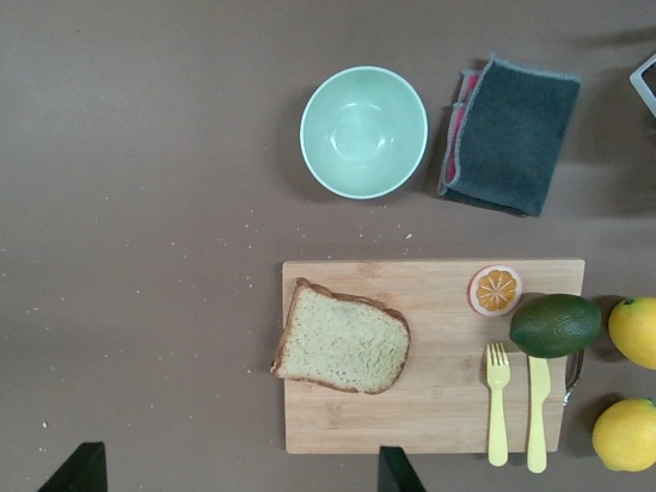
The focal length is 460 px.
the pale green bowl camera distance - 18.3 in
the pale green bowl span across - 4.7 in
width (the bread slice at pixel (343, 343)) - 5.5 in
